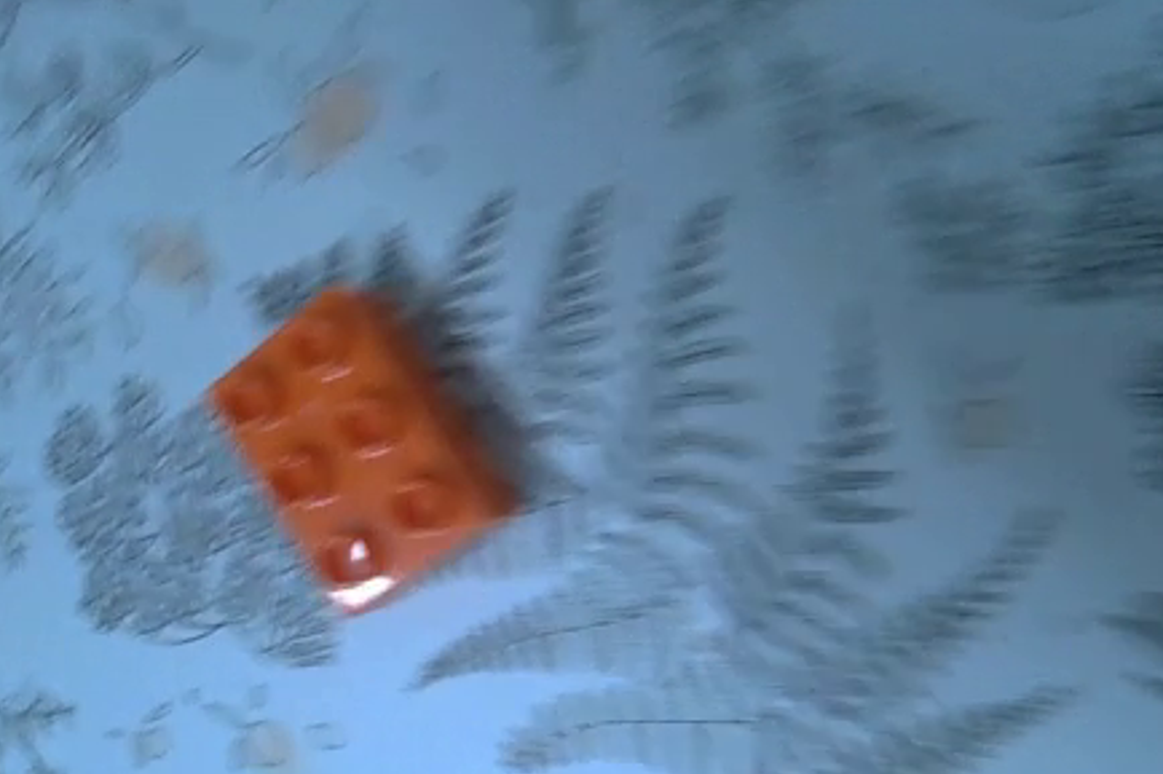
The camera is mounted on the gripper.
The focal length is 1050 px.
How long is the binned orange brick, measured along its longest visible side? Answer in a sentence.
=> The longest measurement of the binned orange brick is around 4.8cm.
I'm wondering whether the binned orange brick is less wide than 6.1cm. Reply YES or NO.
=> YES
